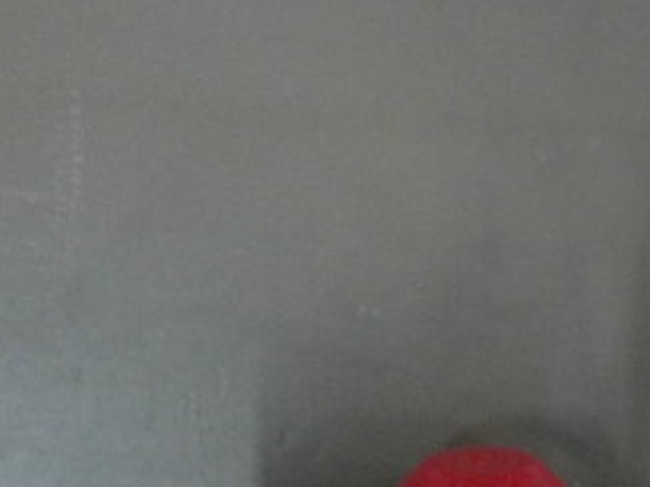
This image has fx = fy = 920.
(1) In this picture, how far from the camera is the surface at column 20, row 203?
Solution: 0.165 meters or so.
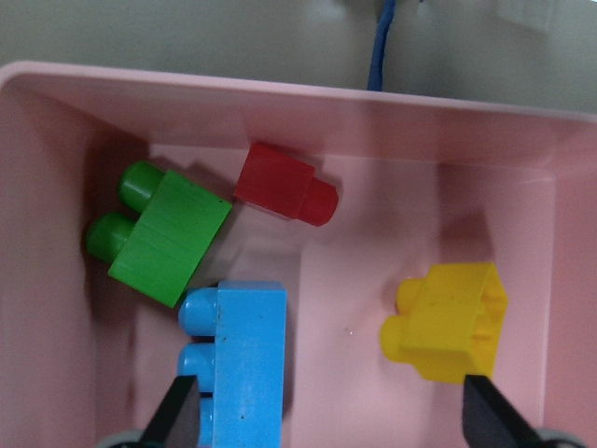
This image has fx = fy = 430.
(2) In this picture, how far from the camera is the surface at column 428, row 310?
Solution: 0.256 meters or so.
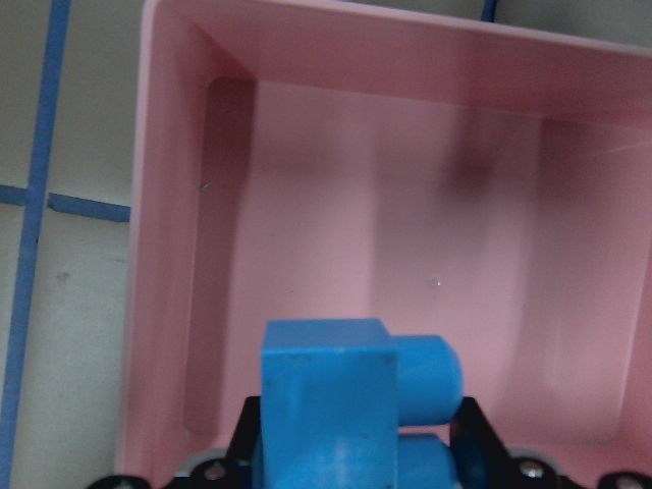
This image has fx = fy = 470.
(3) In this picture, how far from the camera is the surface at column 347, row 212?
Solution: 0.297 meters or so.
